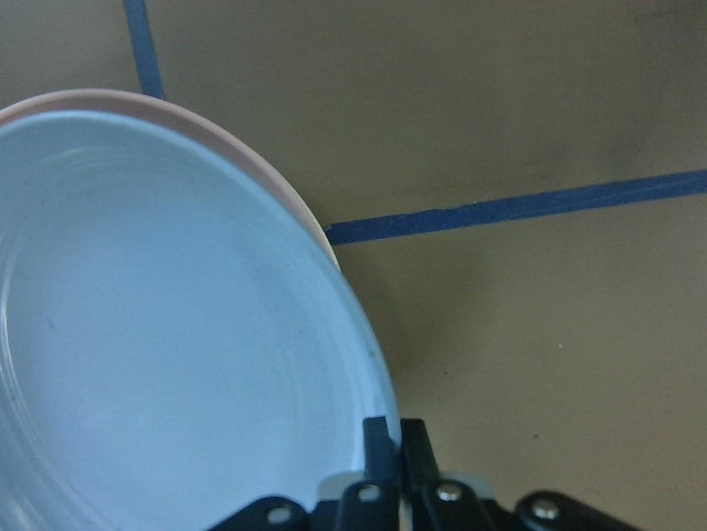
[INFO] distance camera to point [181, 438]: 21 centimeters.
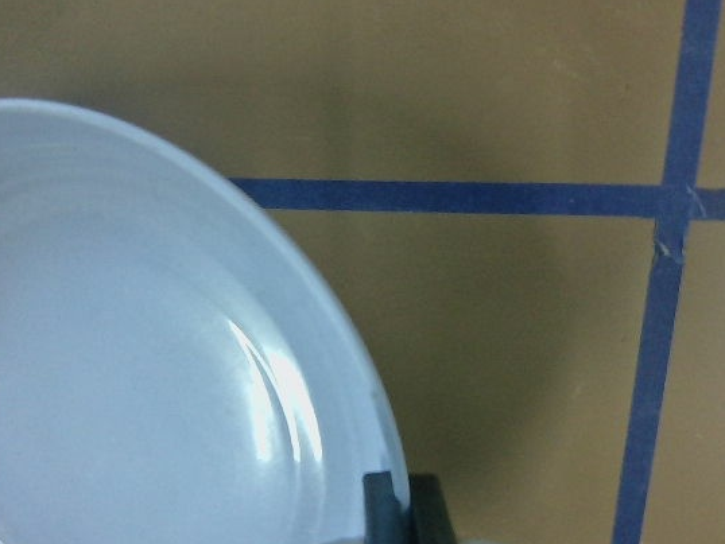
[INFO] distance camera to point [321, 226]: 21 centimeters.
